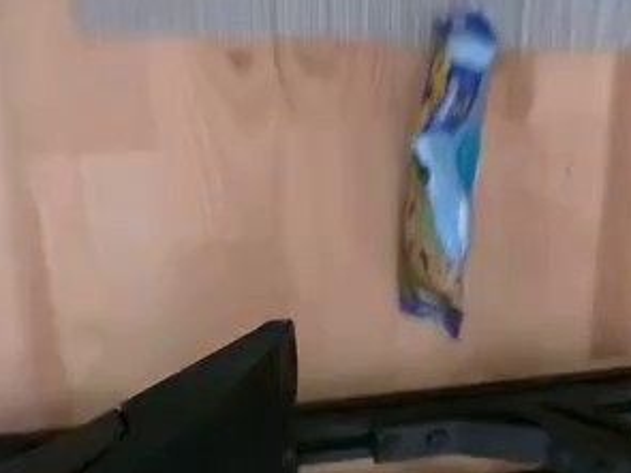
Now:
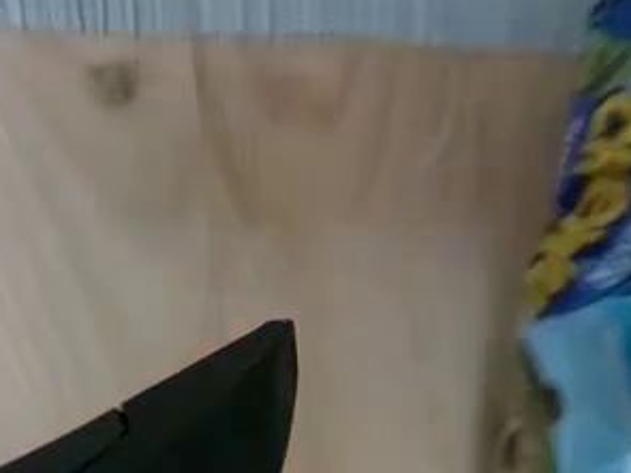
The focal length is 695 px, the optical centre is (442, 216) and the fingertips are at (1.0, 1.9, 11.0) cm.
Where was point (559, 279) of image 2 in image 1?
[425, 119]
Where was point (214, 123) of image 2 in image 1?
[281, 76]
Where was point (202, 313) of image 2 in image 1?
[269, 166]
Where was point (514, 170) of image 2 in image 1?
[405, 91]
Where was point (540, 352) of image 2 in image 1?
[420, 152]
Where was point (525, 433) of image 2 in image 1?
[416, 196]
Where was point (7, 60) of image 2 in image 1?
[195, 51]
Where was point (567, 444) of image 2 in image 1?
[433, 192]
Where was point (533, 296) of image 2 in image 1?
[416, 128]
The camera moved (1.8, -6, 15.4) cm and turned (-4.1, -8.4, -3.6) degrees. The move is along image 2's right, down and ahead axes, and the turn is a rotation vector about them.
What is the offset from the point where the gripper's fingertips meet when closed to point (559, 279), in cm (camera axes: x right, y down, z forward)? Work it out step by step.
Match in image 1: (425, 119)
Lens distortion: small
With the camera's turn undone = (425, 119) rotated by (4.1, 8.4, 3.6) degrees = (536, 69)
Parallax in y = 69 - 279 = -210 px
Pixels from centre = 69 - 216 = -147 px
Depth = (focal length * move down - pixels from centre * move ahead) / parallax = (695 * (-6) - (-147) * 15.4) / (-210) = (-4170 - (-2263.8)) / (-210) = -1906.2 / (-210) = 9.1 cm
Right of the camera = (x - centre x) * depth / focal length = (559 - 442) * 9.1 / 695 = 1.5 cm
Down from the camera = (y - centre y) * depth / focal length = (279 - 216) * 9.1 / 695 = 0.8 cm
From the fingertips = (right, down, depth) - fingertips = (1.5, 0.8, 9.1) - (1.0, 1.9, 11.0) = (0.5, -1.1, -1.9) cm
Would closing now pinch that exact spot? maybe
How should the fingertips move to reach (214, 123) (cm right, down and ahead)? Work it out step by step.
Match in image 1: (281, 76)
Lens distortion: small
With the camera's turn undone = (281, 76) rotated by (4.1, 8.4, 3.6) degrees = (394, 20)
Parallax in x = 394 - 214 = 180 px
Pixels from centre = 394 - 442 = -48 px
Depth = (focal length * move right - pixels from centre * move ahead) / parallax = (695 * 1.8 - (-48) * 15.4) / 180 = (1251 - (-739.2)) / 180 = 1990.2 / 180 = 11.1 cm
Right of the camera = (x - centre x) * depth / focal length = (214 - 442) * 11.1 / 695 = -3.6 cm
Down from the camera = (y - centre y) * depth / focal length = (123 - 216) * 11.1 / 695 = -1.5 cm
From the fingertips = (right, down, depth) - fingertips = (-3.6, -1.5, 11.1) - (1.0, 1.9, 11.0) = (-4.6, -3.4, 0.1) cm
Would closing now pinch that exact spot? no
